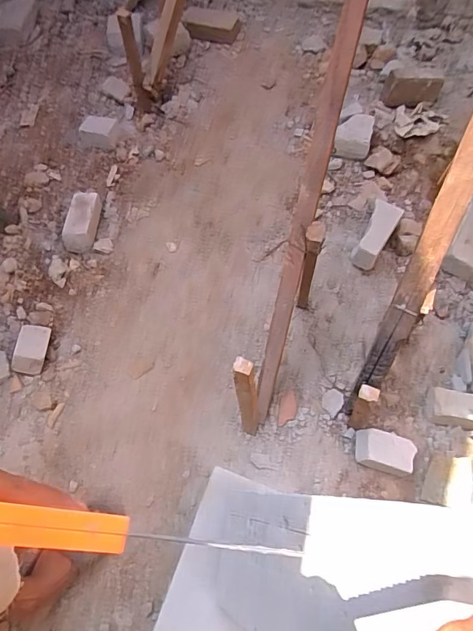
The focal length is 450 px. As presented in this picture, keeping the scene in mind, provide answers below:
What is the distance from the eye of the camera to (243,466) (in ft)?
3.480

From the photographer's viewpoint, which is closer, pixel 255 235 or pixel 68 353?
pixel 68 353

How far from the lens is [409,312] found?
923 millimetres

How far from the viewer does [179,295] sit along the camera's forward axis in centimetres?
127.3

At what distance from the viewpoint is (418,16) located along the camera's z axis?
166.1 centimetres

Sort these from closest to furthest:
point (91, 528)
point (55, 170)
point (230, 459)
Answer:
point (91, 528) → point (230, 459) → point (55, 170)

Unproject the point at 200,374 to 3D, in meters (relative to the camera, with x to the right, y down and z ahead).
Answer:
(-0.093, 0.152, 1.160)

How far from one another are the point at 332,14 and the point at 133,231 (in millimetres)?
1163

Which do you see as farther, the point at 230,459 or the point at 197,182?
the point at 197,182

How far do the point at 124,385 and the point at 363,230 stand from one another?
0.827 metres

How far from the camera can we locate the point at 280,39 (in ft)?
5.659

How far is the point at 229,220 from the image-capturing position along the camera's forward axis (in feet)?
4.529

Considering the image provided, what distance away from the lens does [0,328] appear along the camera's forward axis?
1.229 m

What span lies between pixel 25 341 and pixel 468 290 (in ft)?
4.165

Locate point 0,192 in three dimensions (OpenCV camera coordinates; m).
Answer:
(-0.775, -0.403, 1.454)

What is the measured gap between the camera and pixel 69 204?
4.572 feet

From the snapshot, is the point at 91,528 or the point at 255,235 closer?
the point at 91,528

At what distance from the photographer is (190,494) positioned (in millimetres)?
1032

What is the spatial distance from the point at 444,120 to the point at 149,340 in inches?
48.94

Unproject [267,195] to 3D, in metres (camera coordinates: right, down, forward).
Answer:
(0.094, -0.376, 1.411)

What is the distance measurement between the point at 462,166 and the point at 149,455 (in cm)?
90.3

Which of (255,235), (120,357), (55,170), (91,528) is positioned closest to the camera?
(91,528)

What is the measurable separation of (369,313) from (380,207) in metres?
0.338
